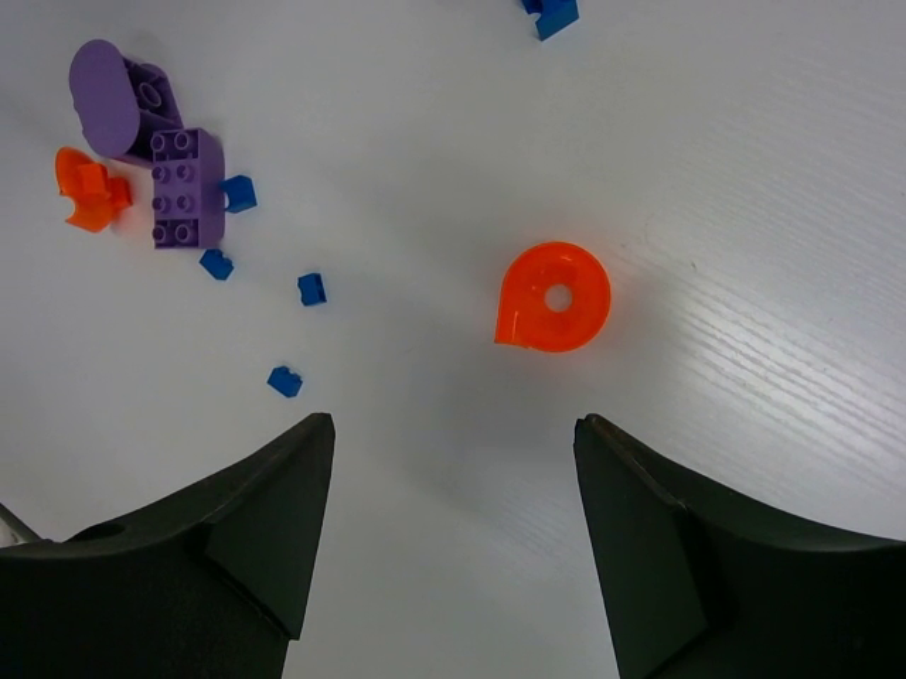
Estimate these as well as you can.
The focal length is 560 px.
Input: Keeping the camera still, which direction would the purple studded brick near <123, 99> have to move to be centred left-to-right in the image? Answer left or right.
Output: Right
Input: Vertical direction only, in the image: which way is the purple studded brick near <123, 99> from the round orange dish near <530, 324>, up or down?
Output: Up
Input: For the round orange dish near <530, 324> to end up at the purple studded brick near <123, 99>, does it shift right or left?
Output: Left
